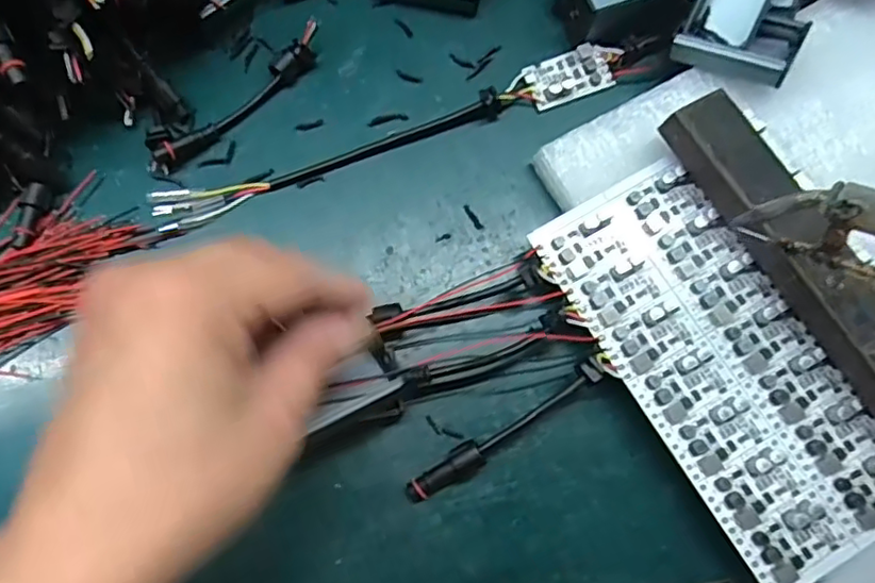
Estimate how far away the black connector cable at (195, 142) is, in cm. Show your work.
Edges: (145, 146), (318, 26)
Real size ≈ 10.3 cm
Apparent size = √((318 - 145)² + (146 - 26)²) = 211 px
Focal length ≈ 650 px
Distance from the camera = focal length × real size / apparent size = 650 × 10.3 / 211 = 31.7 cm
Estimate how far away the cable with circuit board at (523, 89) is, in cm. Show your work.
Edges: (154, 216), (658, 46)
Real size ≈ 25.6 cm
Apparent size = √((658 - 154)² + (216 - 46)²) = 532 px
Distance from the camera = focal length × real size / apparent size = 650 × 25.6 / 532 = 31.3 cm
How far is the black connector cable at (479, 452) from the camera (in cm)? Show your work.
Edges: (410, 500), (604, 357)
Real size ≈ 10.2 cm
Apparent size = √((604 - 410)² + (500 - 357)²) = 241 px
Distance from the camera = focal length × real size / apparent size = 650 × 10.2 / 241 = 27.5 cm
